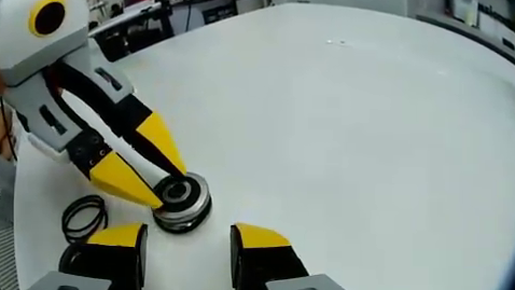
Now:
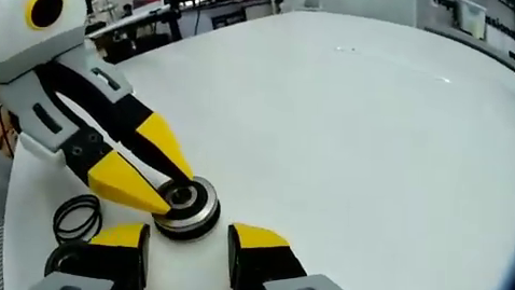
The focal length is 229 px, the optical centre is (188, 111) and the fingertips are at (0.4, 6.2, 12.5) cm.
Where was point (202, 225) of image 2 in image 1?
[195, 217]
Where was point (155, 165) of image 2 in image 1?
[155, 161]
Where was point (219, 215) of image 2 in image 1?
[210, 206]
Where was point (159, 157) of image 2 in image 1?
[157, 155]
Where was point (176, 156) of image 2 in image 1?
[172, 154]
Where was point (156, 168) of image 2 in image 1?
[156, 164]
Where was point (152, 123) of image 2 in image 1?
[151, 122]
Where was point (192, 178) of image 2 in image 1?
[186, 174]
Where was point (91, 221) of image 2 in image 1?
[97, 220]
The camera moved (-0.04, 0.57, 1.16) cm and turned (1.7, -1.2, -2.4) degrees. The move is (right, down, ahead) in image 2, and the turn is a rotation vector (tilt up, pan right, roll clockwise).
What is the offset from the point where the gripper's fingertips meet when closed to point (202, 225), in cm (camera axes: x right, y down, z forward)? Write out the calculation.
Same point in image 1: (195, 217)
Lens distortion: too large to triangulate
Estimated depth: about 12.0 cm
Right of the camera: about 0.8 cm
Down from the camera: about 6.5 cm
From the fingertips = (right, down, depth) - fingertips = (0.8, 6.5, 12.0) - (0.4, 6.2, 12.5) = (0.4, 0.3, -0.5) cm
Between the fingers? yes
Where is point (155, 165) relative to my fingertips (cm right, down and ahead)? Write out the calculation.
Same point in image 1: (155, 161)
Lens distortion: small
Without the rotation = (155, 161) rotated by (-1.7, 1.2, 2.4) degrees = (157, 167)
Parallax in x = 157 - 155 = 2 px, too small to triangulate
Estimated depth: about 14.4 cm
Right of the camera = (x - centre x) * depth / focal length = (155 - 188) * 14.4 / 229 = -2.1 cm
Down from the camera = (y - centre y) * depth / focal length = (165 - 111) * 14.4 / 229 = 3.4 cm
From the fingertips = (right, down, depth) - fingertips = (-2.1, 3.4, 14.4) - (0.4, 6.2, 12.5) = (-2.5, -2.8, 1.9) cm
Between the fingers? no
